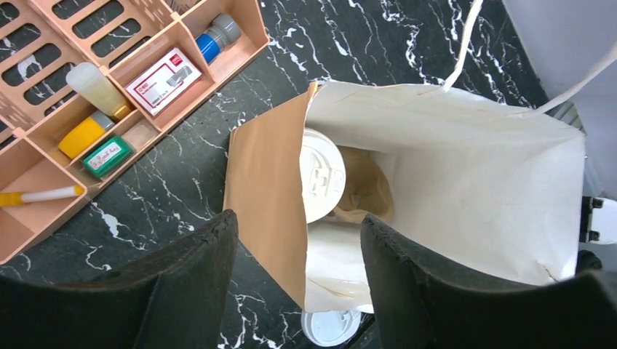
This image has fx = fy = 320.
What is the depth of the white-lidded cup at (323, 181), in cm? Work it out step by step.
Actual size ≈ 7.5 cm
Opposite edges: (319, 133), (326, 214)
Size in the image = √((326 − 319)² + (214 − 133)²) = 81 px
Depth = focal length × actual size ÷ size in the image = 320 × 7.5 ÷ 81 = 29.6 cm
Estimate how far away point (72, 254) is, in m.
0.334
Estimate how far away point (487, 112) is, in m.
0.205
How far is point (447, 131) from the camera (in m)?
0.266
